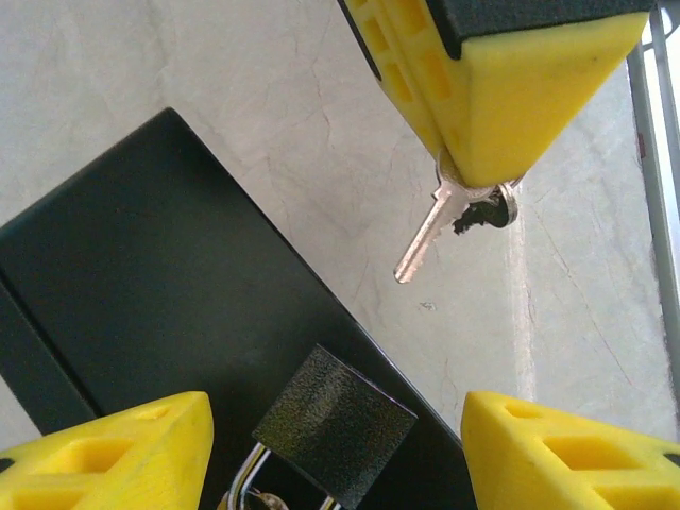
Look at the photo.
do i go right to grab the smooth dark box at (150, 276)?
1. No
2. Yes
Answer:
1.
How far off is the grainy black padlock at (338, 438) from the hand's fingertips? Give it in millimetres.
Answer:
14mm
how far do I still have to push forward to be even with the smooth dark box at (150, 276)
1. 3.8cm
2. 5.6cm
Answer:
1.
